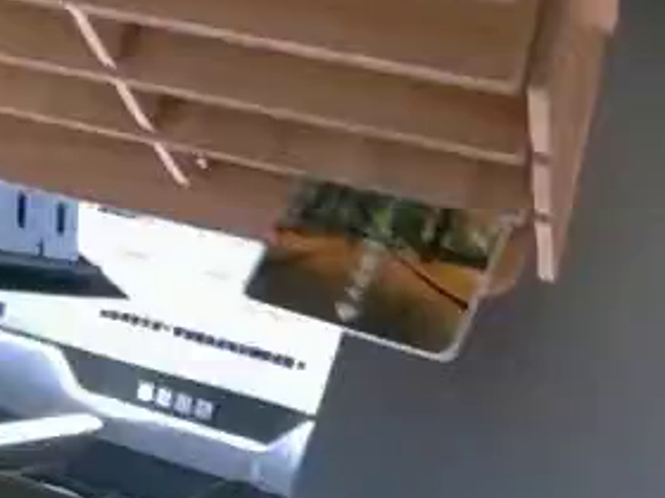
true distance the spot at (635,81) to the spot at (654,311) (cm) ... 8
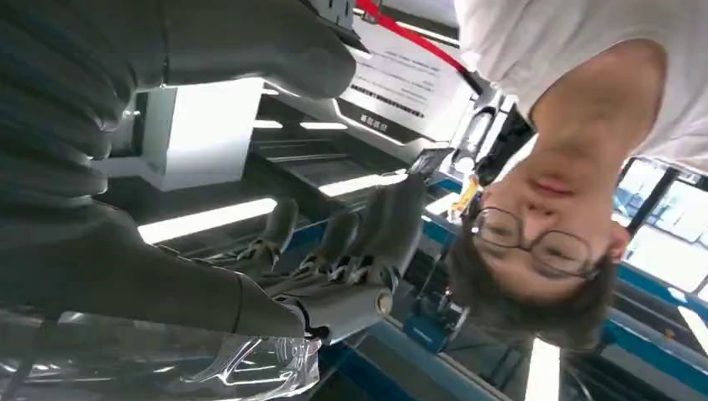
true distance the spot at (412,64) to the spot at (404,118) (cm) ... 103
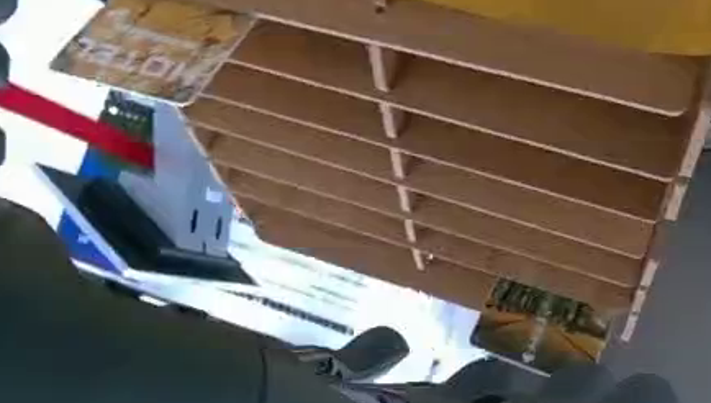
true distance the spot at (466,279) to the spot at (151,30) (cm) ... 18
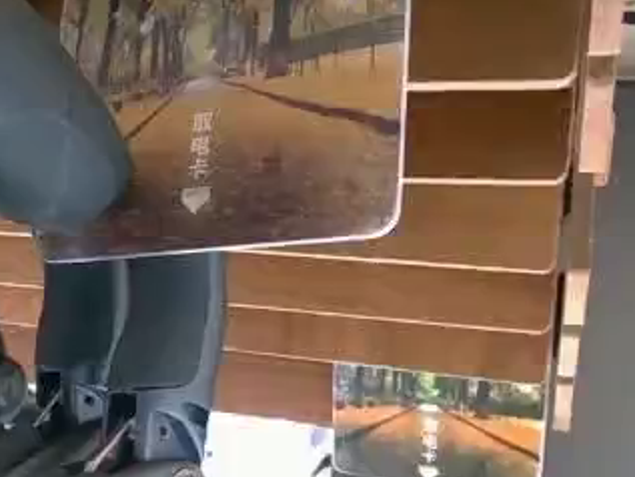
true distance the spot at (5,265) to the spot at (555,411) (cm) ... 15
